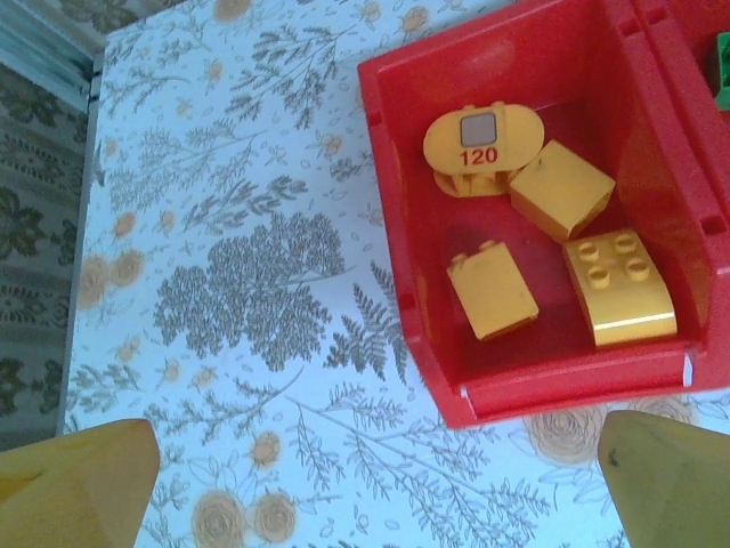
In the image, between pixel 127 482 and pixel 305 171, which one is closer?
pixel 127 482

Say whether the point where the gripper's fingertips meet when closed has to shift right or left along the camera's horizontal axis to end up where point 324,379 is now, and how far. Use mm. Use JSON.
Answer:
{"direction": "left", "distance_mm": 29}

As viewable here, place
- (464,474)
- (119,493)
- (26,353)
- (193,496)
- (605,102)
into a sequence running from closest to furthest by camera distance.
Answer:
(119,493)
(605,102)
(464,474)
(193,496)
(26,353)

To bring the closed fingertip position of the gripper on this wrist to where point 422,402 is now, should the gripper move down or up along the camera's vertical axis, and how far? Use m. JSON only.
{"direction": "down", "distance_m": 0.038}

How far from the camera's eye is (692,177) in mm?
159

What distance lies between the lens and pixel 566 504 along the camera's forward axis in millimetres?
216

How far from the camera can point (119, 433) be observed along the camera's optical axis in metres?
0.08

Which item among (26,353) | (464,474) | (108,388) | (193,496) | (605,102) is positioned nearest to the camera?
(605,102)

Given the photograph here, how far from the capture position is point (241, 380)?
294 mm

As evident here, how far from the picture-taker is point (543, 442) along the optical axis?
22.5 centimetres

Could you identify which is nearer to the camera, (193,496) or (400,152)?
(400,152)

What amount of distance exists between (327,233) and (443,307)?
4.22 inches

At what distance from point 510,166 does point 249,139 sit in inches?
8.04

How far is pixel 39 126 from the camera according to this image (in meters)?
0.44

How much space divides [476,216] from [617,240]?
0.260ft

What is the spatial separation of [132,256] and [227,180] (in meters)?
0.10

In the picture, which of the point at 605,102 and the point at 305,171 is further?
the point at 305,171

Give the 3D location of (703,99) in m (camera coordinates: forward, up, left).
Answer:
(0.163, 0.065, -0.124)

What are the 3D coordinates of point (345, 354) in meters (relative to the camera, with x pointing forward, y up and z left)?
(0.273, -0.049, 0.015)

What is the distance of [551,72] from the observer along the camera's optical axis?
0.756 feet

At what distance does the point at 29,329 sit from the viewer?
1.308 ft

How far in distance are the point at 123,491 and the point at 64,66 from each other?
1.670 ft

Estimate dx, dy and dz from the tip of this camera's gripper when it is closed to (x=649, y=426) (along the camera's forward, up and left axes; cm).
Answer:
(-1.4, 0.7, -4.9)

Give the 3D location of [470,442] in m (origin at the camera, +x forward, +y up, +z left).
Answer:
(0.237, -0.090, -0.054)

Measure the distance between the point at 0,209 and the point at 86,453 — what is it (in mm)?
434

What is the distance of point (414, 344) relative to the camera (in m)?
0.18

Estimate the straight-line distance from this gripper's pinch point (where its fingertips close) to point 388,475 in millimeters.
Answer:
173
